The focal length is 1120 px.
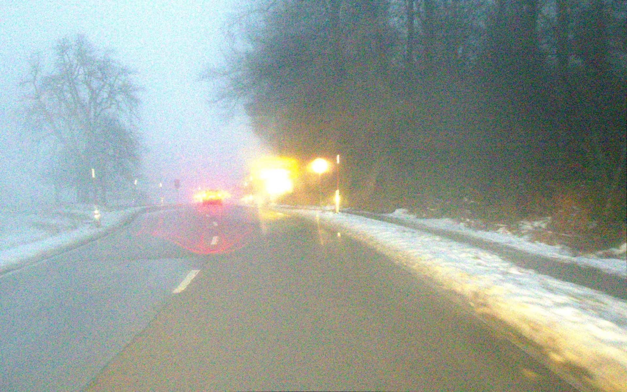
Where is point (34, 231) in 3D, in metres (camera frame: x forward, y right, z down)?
(38.09, -9.43, 1.33)

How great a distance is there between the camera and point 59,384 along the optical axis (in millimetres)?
8590

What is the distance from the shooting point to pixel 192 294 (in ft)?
50.8

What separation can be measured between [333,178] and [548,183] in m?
9.46

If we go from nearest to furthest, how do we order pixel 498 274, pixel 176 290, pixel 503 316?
pixel 503 316
pixel 176 290
pixel 498 274

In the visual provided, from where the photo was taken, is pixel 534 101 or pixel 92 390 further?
pixel 534 101

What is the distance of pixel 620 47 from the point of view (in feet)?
93.8

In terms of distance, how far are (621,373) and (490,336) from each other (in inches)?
112

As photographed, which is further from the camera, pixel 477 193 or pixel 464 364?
pixel 477 193

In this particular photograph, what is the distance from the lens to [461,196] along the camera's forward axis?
145 ft

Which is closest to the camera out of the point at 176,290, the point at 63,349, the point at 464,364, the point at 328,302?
the point at 464,364

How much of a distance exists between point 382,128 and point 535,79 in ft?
27.3

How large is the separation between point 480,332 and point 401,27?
34.8 m

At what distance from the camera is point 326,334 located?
11.2 meters

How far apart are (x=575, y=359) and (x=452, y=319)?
10.4 feet

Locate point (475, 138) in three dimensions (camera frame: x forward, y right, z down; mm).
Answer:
(39914, 5863, -1892)

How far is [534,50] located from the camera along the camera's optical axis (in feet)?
136

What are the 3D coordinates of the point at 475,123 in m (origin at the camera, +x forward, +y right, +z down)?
(40.37, 5.93, -2.44)

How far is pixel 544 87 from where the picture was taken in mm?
41643

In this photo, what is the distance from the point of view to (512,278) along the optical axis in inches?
643

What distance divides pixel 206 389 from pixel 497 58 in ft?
114

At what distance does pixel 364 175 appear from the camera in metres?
48.1

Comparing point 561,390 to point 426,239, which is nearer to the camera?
point 561,390
